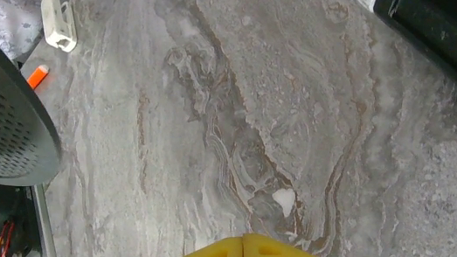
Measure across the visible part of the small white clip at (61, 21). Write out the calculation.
Actual size ≈ 4.3 cm
Edge pixels: (43, 24), (72, 20)
Apparent size = √((72 − 43)² + (24 − 20)²) = 29 px
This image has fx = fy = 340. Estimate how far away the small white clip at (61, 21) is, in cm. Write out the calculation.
Distance from the camera = focal length × actual size ÷ apparent size = 340 × 4.3 ÷ 29 = 50.4 cm
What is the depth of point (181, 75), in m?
0.374
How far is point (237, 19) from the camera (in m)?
0.347
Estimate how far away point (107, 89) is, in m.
0.449
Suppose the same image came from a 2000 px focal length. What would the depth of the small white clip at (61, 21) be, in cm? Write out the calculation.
Distance from the camera = focal length × actual size ÷ apparent size = 2000 × 4.3 ÷ 29 = 296.6 cm
